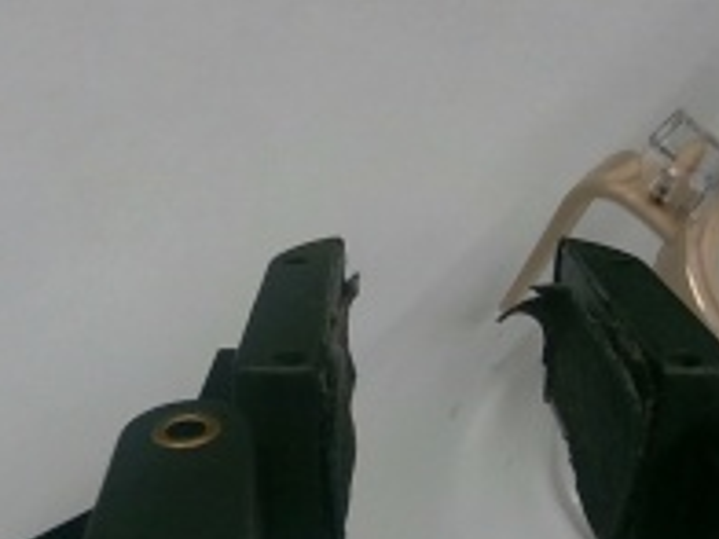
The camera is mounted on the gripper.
Of the two, the spot at pixel 89,53 and the spot at pixel 269,335, the farther is the spot at pixel 89,53.
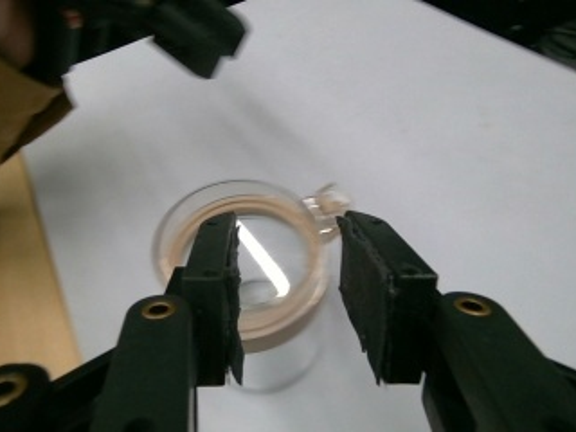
Of the two, the spot at pixel 483,81 and the spot at pixel 267,164, the farther is the spot at pixel 483,81.
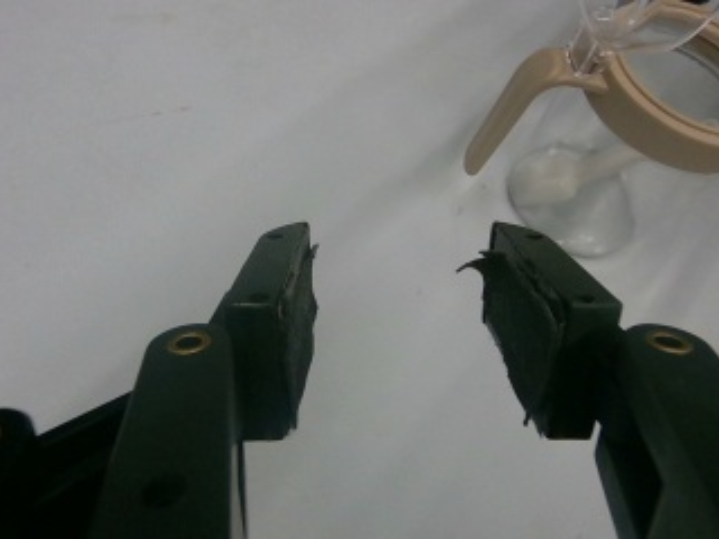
Of the two, the spot at pixel 59,486 and the spot at pixel 551,257, the farther is the spot at pixel 551,257.
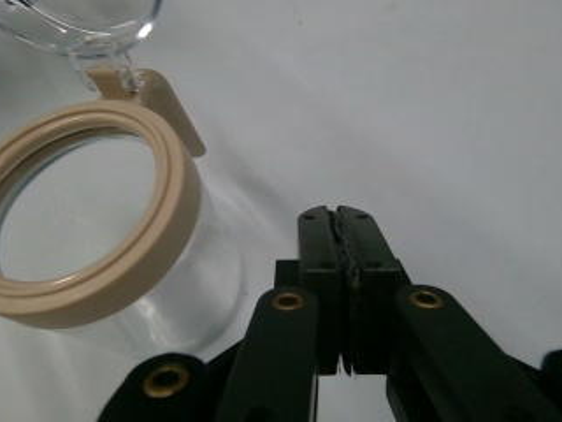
Of the two, the spot at pixel 123,347 and the spot at pixel 394,83, the farther is the spot at pixel 394,83.
